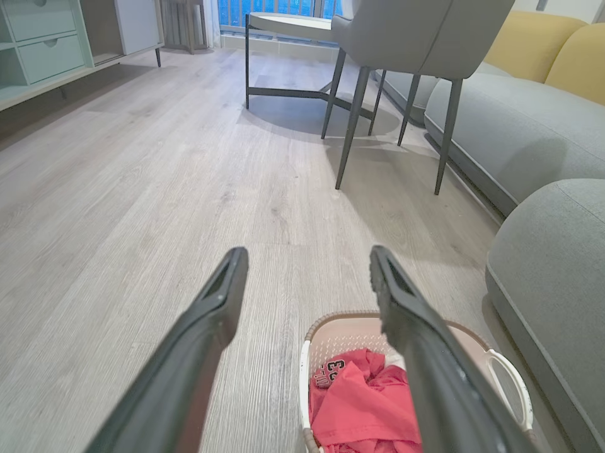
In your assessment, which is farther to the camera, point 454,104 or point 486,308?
point 454,104

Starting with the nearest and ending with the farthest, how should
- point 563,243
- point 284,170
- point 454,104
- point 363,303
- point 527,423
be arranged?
1. point 527,423
2. point 563,243
3. point 363,303
4. point 454,104
5. point 284,170

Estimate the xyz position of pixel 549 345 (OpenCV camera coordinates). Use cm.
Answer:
(41.2, 20.0, 48.8)

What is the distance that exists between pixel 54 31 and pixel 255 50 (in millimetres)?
2203

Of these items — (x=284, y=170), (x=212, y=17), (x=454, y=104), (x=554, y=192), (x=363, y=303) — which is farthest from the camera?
(x=212, y=17)

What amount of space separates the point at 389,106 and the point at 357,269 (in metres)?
1.570

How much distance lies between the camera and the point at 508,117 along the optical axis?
101.6cm

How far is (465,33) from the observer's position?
2.635 ft

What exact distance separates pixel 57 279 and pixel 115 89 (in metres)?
1.526

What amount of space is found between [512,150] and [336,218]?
63.5 centimetres

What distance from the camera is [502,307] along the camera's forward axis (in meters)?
0.616

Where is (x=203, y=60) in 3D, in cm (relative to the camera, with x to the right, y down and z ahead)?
(-83.5, -140.9, 256.7)

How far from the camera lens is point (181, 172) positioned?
1117 millimetres

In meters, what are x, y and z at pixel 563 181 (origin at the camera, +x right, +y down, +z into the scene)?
(0.503, -0.087, 0.555)

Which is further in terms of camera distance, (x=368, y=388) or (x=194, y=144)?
(x=194, y=144)

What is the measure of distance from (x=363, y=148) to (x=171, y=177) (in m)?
0.837

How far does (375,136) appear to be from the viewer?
5.133 ft

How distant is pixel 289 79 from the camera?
2.345 meters

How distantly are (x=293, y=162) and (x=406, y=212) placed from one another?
1.630ft

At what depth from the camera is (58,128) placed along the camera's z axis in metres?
1.327

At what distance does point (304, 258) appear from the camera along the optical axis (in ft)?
2.681

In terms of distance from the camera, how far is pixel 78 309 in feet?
2.138

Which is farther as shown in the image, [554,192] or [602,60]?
[602,60]
